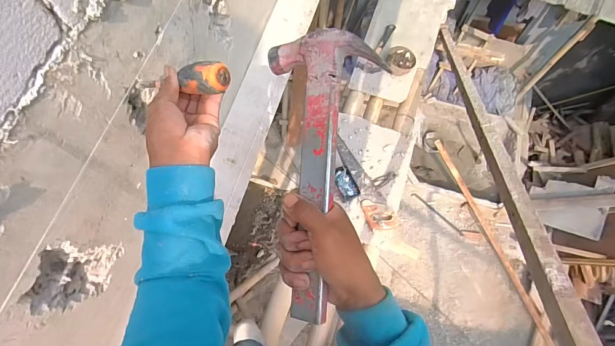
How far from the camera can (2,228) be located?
1.088ft

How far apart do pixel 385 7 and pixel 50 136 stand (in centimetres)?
177.5

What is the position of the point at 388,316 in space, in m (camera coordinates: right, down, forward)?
(0.073, 0.128, 0.315)

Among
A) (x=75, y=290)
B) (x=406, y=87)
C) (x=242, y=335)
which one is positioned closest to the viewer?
(x=75, y=290)

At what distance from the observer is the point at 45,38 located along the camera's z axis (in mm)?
327

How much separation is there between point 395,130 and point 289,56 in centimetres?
128.1

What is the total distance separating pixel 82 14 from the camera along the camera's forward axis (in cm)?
35.5

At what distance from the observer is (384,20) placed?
1757 millimetres

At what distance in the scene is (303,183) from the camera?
0.348 meters

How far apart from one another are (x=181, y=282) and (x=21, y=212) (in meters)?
0.184

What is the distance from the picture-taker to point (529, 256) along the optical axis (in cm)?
61.1

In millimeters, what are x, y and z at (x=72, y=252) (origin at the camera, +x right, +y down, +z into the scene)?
(-286, 96, 429)

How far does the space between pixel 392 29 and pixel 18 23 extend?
64.70 inches

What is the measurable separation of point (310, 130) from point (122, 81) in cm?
25.7

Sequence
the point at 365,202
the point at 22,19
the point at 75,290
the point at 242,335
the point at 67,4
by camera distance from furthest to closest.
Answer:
the point at 365,202
the point at 242,335
the point at 75,290
the point at 67,4
the point at 22,19

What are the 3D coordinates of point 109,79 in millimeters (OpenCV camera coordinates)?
(-233, -110, 414)

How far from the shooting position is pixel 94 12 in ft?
1.189

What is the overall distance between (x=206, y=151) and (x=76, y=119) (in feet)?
0.507

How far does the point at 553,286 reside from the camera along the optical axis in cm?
53.9

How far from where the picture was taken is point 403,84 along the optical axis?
1.619 m

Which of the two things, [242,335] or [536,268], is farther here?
[242,335]

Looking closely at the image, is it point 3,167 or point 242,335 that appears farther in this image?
point 242,335
